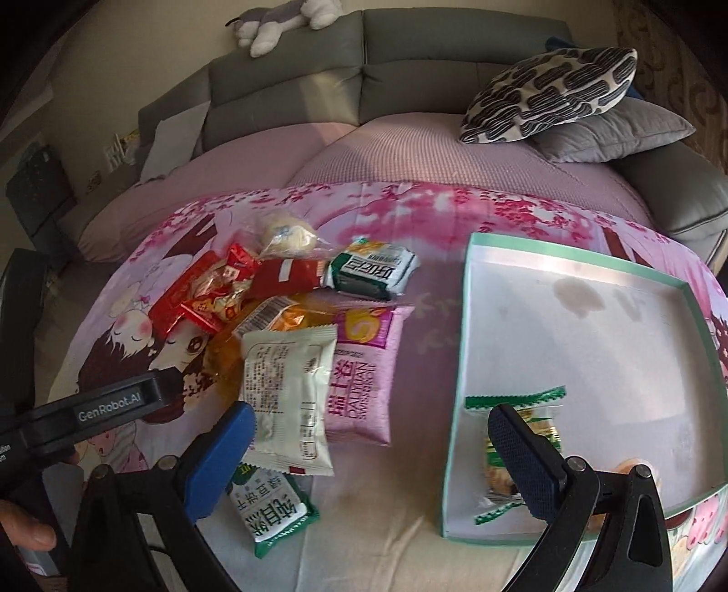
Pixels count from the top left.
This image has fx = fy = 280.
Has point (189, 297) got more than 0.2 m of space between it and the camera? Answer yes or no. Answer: yes
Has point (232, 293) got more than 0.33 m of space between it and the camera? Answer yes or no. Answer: no
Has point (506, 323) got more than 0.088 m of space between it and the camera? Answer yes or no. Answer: yes
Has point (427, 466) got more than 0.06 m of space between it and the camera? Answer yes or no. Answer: yes
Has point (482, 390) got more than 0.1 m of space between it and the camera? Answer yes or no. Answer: yes
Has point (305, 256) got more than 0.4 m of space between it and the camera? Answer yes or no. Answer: no
